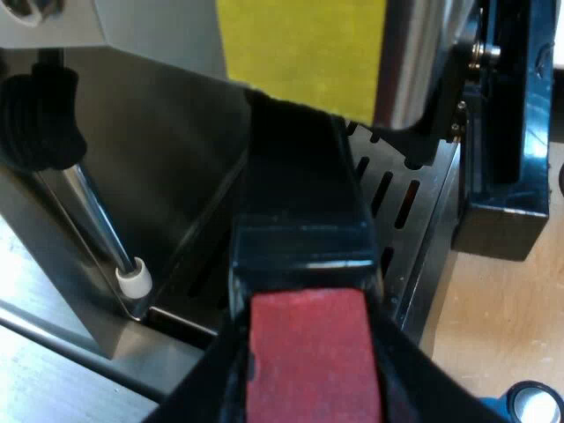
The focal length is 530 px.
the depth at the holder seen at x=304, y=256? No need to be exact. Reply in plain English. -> 9 centimeters from the camera.
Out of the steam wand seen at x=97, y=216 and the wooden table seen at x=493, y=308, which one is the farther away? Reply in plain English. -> I'd go with the wooden table.
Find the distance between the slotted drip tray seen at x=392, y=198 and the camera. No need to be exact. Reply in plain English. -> Somewhere near 29 centimeters.
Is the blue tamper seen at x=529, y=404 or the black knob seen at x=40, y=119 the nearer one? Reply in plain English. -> Pretty sure it's the black knob.
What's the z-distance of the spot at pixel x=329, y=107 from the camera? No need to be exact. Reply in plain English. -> 8 centimeters.
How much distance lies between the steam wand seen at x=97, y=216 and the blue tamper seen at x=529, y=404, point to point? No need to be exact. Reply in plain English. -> The distance is about 18 centimeters.
